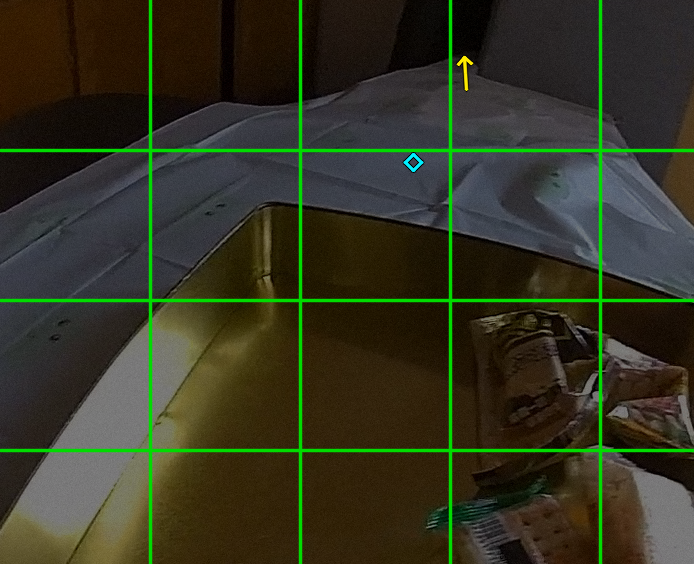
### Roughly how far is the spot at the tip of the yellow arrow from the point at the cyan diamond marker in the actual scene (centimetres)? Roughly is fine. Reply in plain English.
The spot at the tip of the yellow arrow and the point at the cyan diamond marker sit about 67 centimeters from each other.

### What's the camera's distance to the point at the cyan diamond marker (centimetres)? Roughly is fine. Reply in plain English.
Looking through the camera, the point at the cyan diamond marker is about 52 centimeters away.

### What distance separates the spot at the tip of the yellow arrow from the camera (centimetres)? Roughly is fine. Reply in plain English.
The spot at the tip of the yellow arrow has a depth from the camera of 107 centimeters.

